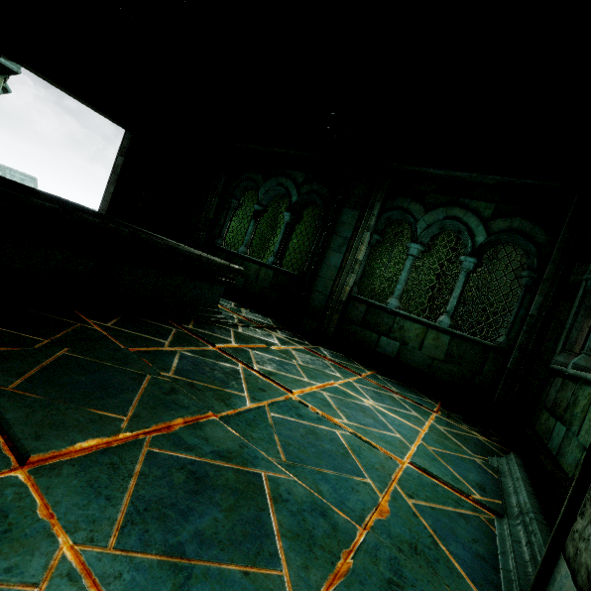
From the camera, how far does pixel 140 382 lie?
7.36 feet

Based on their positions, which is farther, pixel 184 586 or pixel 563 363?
pixel 563 363

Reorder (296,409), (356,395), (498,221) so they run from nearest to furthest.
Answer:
(296,409), (356,395), (498,221)

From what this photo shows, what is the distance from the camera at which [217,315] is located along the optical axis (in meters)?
5.18

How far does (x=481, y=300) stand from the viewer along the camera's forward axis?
15.5 metres

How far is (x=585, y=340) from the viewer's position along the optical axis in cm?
397

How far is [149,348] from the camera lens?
3.00 meters

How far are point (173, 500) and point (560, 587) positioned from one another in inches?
64.7

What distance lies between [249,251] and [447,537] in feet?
23.0

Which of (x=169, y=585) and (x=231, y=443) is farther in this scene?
(x=231, y=443)

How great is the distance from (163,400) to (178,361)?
866 mm

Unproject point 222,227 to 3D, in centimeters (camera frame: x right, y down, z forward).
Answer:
(-191, -178, 835)

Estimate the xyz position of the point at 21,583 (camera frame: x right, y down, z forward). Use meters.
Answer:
(-0.78, 0.82, 0.92)

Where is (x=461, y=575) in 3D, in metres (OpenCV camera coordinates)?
(0.82, 1.39, 1.56)

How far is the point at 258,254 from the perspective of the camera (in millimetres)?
53032

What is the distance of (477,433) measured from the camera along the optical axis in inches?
168

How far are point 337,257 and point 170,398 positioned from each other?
4611mm

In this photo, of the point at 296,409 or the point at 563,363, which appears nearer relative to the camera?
the point at 296,409

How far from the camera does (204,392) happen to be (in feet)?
8.29

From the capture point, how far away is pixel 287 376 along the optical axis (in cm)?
357

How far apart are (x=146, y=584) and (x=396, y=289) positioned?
5.52 m

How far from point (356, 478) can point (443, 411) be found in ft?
11.0

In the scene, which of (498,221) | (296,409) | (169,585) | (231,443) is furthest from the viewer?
(498,221)
